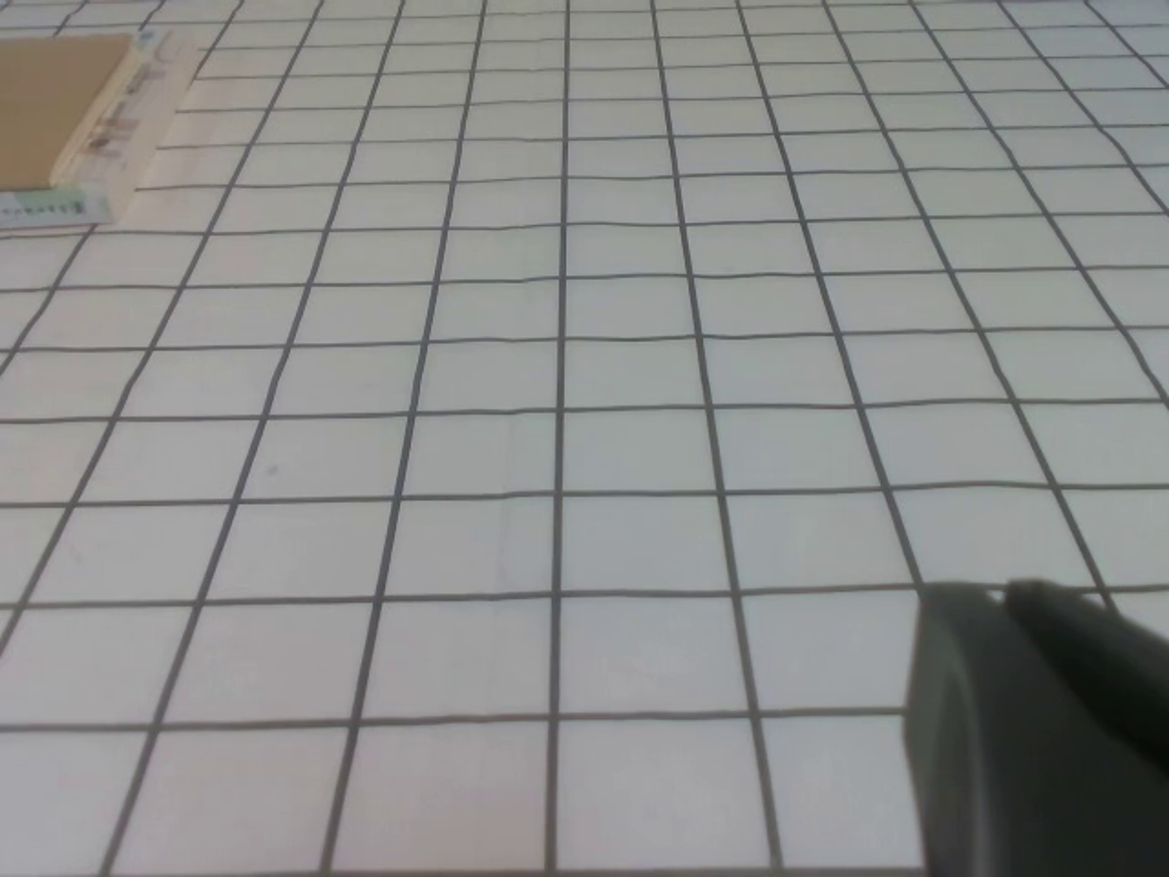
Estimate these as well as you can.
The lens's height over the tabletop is 22.3 cm.
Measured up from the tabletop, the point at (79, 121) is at 2.2 cm.
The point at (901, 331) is 0.0 cm above the tabletop.
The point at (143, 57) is 1.8 cm above the tabletop.
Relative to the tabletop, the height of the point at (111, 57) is 2.5 cm.
